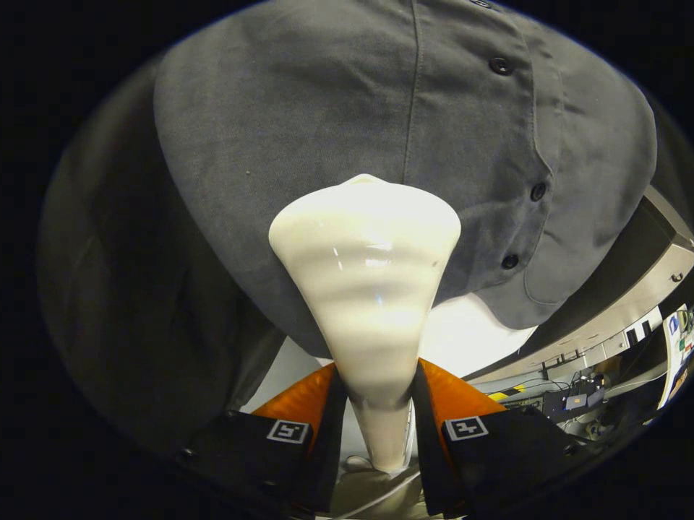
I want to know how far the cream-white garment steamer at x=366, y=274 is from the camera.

11.4 cm

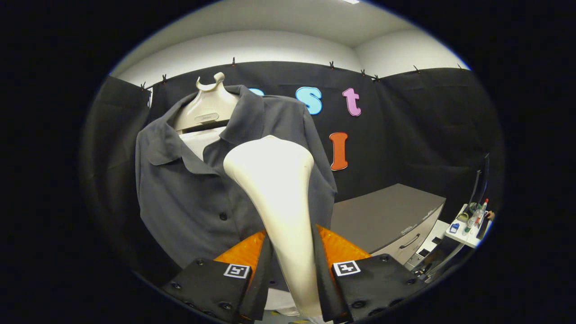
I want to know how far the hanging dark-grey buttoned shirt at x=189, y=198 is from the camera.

23.3 cm

